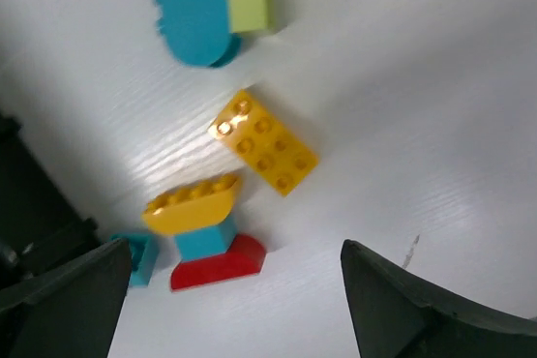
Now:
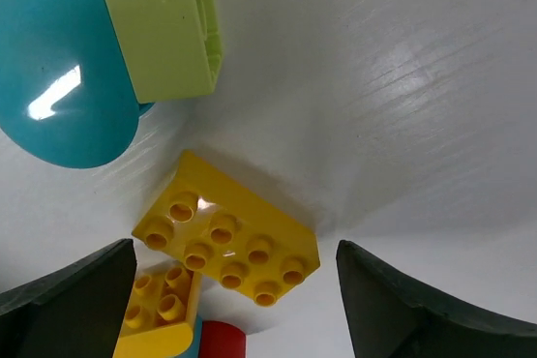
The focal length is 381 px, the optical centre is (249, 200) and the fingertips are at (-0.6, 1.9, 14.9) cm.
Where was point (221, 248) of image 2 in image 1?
[259, 139]
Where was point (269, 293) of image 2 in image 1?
[285, 180]
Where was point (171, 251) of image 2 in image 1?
[230, 140]
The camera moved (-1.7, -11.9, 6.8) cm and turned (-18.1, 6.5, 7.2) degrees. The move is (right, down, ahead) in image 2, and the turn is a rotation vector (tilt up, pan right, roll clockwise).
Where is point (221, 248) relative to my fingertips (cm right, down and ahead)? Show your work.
In image 1: (259, 139)
Lens distortion: small
With the camera's turn undone = (259, 139) rotated by (18.1, -6.5, -7.2) degrees = (197, 6)
Parallax in y = 6 - 248 = -242 px
Pixels from centre = 6 - 200 = -194 px
Depth = (focal length * move down - pixels from centre * move ahead) / parallax = (381 * (-11.9) - (-194) * 6.8) / (-242) = (-4533.9 - (-1319.2)) / (-242) = -3214.7 / (-242) = 13.3 cm
Right of the camera = (x - centre x) * depth / focal length = (221 - 249) * 13.3 / 381 = -1.0 cm
Down from the camera = (y - centre y) * depth / focal length = (248 - 200) * 13.3 / 381 = 1.7 cm
Offset = (right, down, depth) - fingertips = (-1.0, 1.7, 13.3) - (-0.6, 1.9, 14.9) = (-0.4, -0.2, -1.6) cm
Between the fingers? maybe
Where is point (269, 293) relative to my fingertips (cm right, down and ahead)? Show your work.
In image 1: (285, 180)
Lens distortion: small
With the camera's turn undone = (285, 180) rotated by (18.1, -6.5, -7.2) degrees = (231, 52)
Parallax in y = 52 - 293 = -241 px
Pixels from centre = 52 - 200 = -148 px
Depth = (focal length * move down - pixels from centre * move ahead) / parallax = (381 * (-11.9) - (-148) * 6.8) / (-241) = (-4533.9 - (-1006.4)) / (-241) = -3527.5 / (-241) = 14.6 cm
Right of the camera = (x - centre x) * depth / focal length = (269 - 249) * 14.6 / 381 = 0.8 cm
Down from the camera = (y - centre y) * depth / focal length = (293 - 200) * 14.6 / 381 = 3.6 cm
Offset = (right, down, depth) - fingertips = (0.8, 3.6, 14.6) - (-0.6, 1.9, 14.9) = (1.4, 1.7, -0.3) cm
Between the fingers? yes
